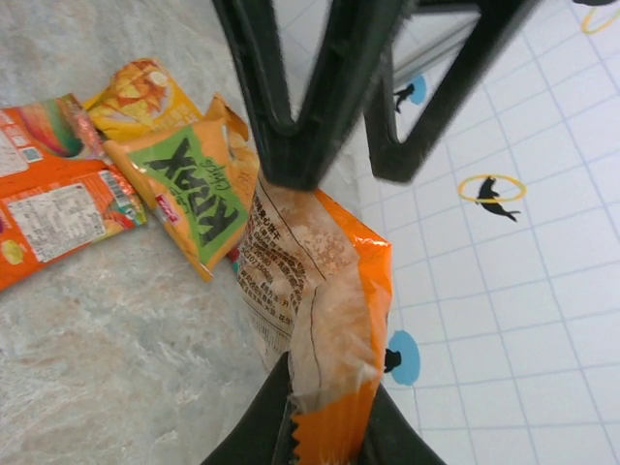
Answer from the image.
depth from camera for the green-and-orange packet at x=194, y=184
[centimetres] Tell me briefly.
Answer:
The depth of the green-and-orange packet at x=194, y=184 is 38.5 centimetres.
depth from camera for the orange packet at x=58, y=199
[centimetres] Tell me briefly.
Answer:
The depth of the orange packet at x=58, y=199 is 30.1 centimetres.
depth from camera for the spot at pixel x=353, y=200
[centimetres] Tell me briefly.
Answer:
The depth of the spot at pixel x=353, y=200 is 76.0 centimetres.
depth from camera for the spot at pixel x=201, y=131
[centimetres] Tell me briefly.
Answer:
The depth of the spot at pixel x=201, y=131 is 39.3 centimetres.
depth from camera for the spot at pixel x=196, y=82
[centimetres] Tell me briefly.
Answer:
The depth of the spot at pixel x=196, y=82 is 51.6 centimetres.
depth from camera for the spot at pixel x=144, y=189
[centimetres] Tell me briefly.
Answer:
The depth of the spot at pixel x=144, y=189 is 36.0 centimetres.
